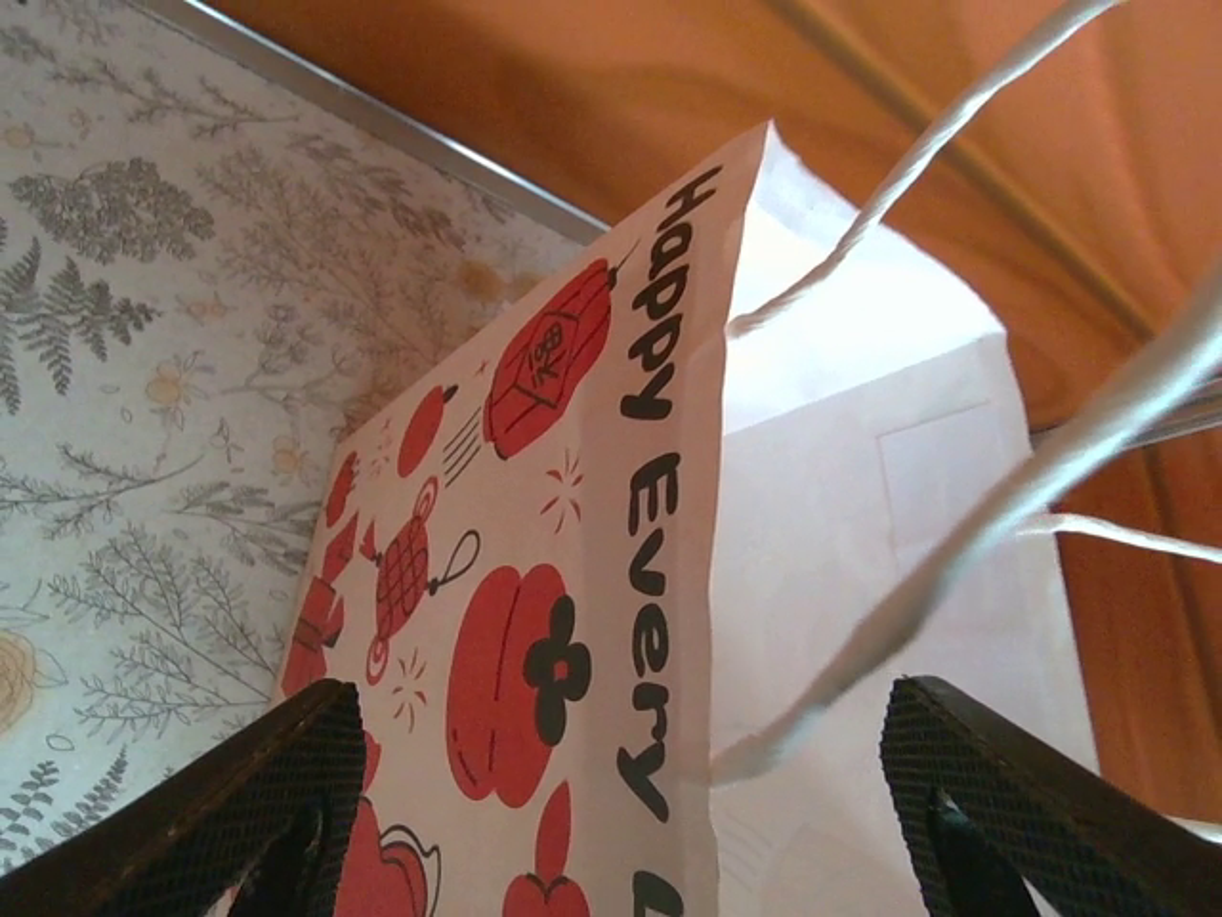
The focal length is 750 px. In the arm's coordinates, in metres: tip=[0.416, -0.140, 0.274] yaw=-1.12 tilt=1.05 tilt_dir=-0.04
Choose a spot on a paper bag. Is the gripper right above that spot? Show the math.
Paper bag: at (516, 562)
Going straight down, the gripper lands at: (189, 758)
Offset right in the picture ≈ 0.028 m
Offset up in the picture ≈ 0.041 m
Picture right, in the arm's axes = (cos(yaw), sin(yaw)) = (cos(-1.12), sin(-1.12)) = (0.436, -0.900)
Picture up, in the arm's axes = (-sin(yaw), cos(yaw)) = (0.900, 0.436)
Move = offset right × picture right + offset up × picture up = 0.028 × (0.436, -0.900) + 0.041 × (0.900, 0.436) = (0.049, -0.007) m
New position = tip + move = (0.416, -0.140) + (0.049, -0.007) = (0.465, -0.147) m
Length of the move = √(0.049² + (-0.007)²) = 0.049 m
Lined up (within 0.02 m)? 0.049 ≥ 0.02, so no
